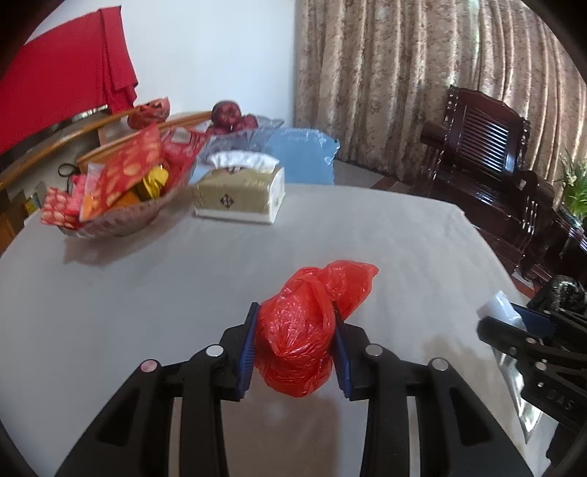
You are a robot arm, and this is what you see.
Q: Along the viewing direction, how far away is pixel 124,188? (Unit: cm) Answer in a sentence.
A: It's roughly 20.2 cm from the lens.
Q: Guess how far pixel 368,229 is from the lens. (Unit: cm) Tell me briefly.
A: Depth: 29.9 cm.
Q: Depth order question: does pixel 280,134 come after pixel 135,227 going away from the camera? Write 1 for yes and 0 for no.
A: 1
